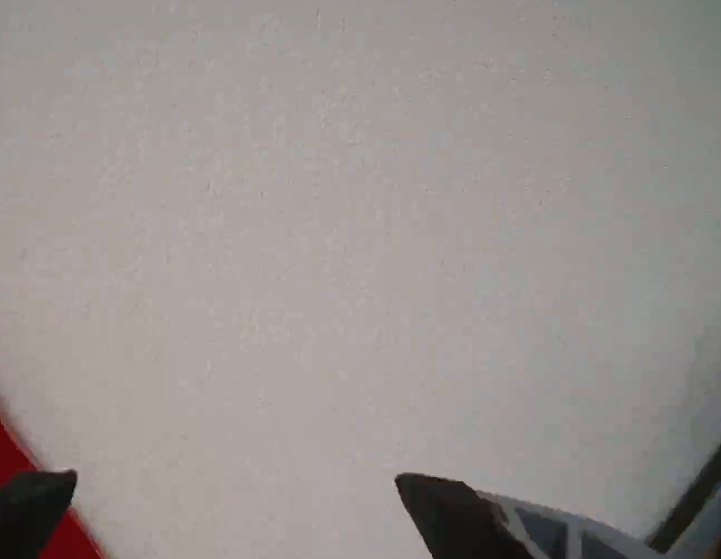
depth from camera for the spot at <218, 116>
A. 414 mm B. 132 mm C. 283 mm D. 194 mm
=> C
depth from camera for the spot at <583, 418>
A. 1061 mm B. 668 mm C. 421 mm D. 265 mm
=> C
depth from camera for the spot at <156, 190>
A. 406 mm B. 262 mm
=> B
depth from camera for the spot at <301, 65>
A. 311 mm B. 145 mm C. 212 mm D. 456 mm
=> A
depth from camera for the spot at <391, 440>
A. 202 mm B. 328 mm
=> B
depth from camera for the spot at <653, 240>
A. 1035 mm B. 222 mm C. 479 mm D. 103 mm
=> C
